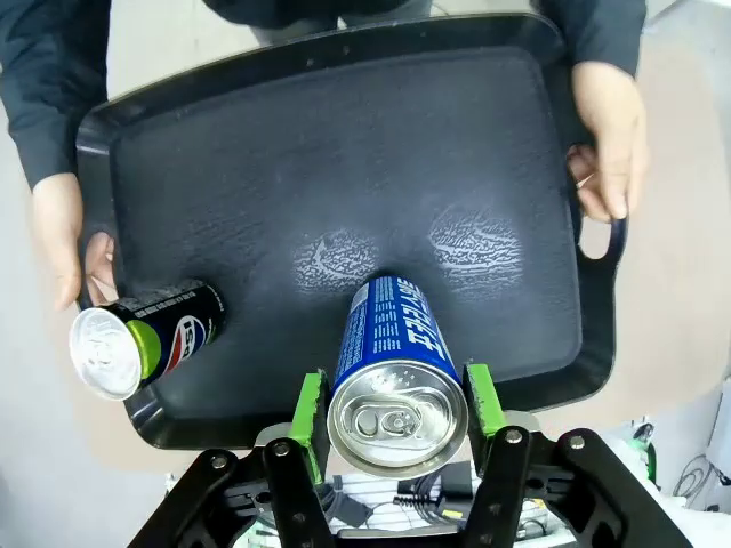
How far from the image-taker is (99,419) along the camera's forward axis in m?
0.605

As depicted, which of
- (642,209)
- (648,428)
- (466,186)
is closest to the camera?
(466,186)

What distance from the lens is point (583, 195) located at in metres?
0.258

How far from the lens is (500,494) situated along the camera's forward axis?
0.263ft

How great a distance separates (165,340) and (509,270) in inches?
9.67

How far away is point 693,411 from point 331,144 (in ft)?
6.806

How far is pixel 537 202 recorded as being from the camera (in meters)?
0.291

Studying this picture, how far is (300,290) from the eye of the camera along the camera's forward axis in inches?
12.28

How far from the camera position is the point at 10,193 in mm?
670

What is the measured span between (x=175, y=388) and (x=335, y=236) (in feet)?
0.662

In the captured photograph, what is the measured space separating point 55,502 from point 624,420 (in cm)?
242.4

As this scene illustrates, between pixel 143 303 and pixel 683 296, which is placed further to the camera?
pixel 683 296

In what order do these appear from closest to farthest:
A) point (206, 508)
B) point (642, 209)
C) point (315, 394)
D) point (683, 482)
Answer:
point (206, 508)
point (315, 394)
point (642, 209)
point (683, 482)

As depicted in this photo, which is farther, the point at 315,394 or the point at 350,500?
the point at 350,500

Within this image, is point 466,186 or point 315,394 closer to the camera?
point 315,394

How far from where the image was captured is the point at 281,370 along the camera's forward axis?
0.325m

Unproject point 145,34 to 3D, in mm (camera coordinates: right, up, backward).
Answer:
(-388, 433, -569)

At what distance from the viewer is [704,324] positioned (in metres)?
0.516

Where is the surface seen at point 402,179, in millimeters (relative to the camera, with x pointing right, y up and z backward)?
(27, 72, -294)

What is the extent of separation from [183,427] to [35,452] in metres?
1.931

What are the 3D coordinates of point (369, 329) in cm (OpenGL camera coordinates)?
(0.2, -2.1, -17.3)

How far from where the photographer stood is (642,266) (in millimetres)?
508

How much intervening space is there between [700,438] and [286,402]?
86.06 inches
